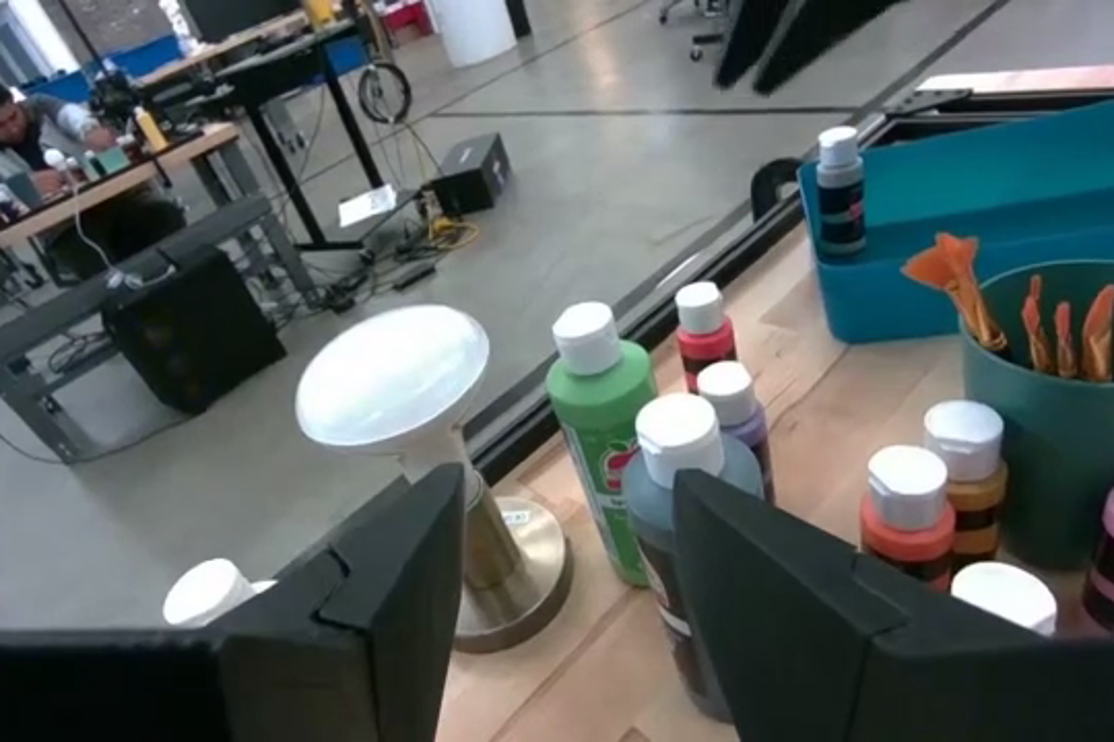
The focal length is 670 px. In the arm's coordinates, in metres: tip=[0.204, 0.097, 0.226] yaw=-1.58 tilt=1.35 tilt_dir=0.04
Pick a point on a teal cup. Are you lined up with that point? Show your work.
Teal cup: at (1077, 423)
Spot straight below the gripper: below the picture
Offset right in the picture ~ 0.178 m
Offset up in the picture ~ 0.116 m
Picture right, in the arm's axes = (cos(yaw), sin(yaw)) = (cos(-1.58), sin(-1.58)) = (-0.009, -1.000)
Picture up, in the arm's axes = (-sin(yaw), cos(yaw)) = (1.000, -0.009)
Move = offset right * picture right + offset up * picture up = 0.178 * (-0.009, -1.000) + 0.116 * (1.000, -0.009) = (0.114, -0.179) m
Goal = tip + move = (0.204, 0.097) + (0.114, -0.179) = (0.318, -0.082) m
Distance to move = sqrt(0.114**2 + (-0.179)**2) = 0.212 m
Lined up (within 0.02 m)? 0.212 >= 0.02, so no
